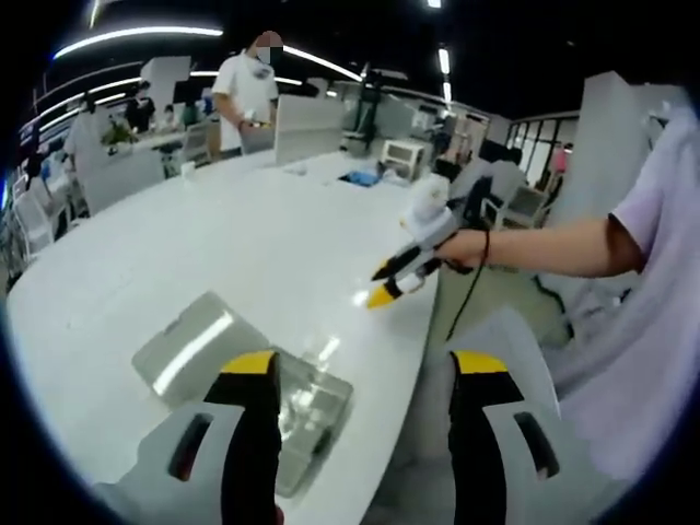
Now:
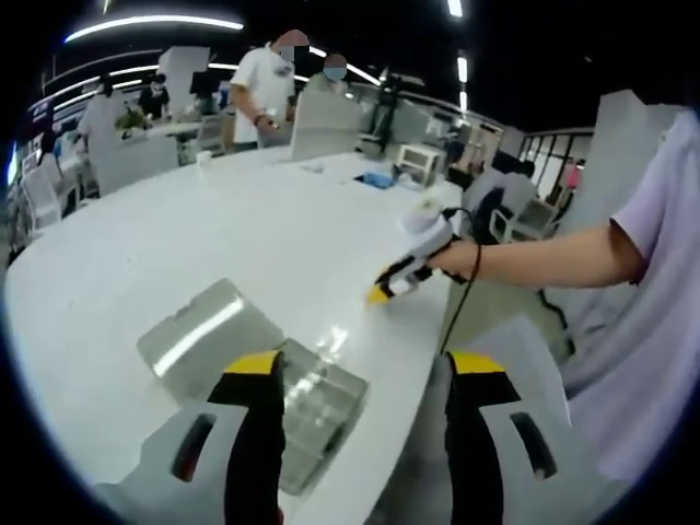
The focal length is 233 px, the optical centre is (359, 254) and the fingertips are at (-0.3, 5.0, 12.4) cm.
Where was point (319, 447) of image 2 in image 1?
[308, 451]
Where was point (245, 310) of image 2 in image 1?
[234, 324]
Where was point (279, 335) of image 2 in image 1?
[266, 344]
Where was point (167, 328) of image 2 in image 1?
[159, 344]
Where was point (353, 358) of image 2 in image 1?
[340, 362]
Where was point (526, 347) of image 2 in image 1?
[511, 340]
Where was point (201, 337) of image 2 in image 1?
[194, 354]
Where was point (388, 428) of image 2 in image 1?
[378, 430]
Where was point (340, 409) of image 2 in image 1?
[328, 413]
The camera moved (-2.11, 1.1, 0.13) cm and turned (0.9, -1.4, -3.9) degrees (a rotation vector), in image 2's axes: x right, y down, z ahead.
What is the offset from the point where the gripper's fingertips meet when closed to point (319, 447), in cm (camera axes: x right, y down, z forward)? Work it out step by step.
Same point in image 1: (308, 451)
Lens distortion: too large to triangulate
Depth by eye ≈ 16.3 cm
Right of the camera ≈ -3.8 cm
Down from the camera ≈ 18.5 cm
From the fingertips = (right, down, depth) - fingertips = (-3.8, 18.5, 16.3) - (-0.3, 5.0, 12.4) = (-3.5, 13.5, 3.9) cm
If I closed now, would that point be between the fingertips? no
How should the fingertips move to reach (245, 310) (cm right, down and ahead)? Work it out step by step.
Same point in image 1: (234, 324)
Lens distortion: too large to triangulate
Depth by eye ≈ 27.2 cm
Right of the camera ≈ -14.9 cm
Down from the camera ≈ 7.3 cm
From the fingertips = (right, down, depth) - fingertips = (-14.9, 7.3, 27.2) - (-0.3, 5.0, 12.4) = (-14.6, 2.3, 14.8) cm
If I closed now, would that point be between the fingertips? no
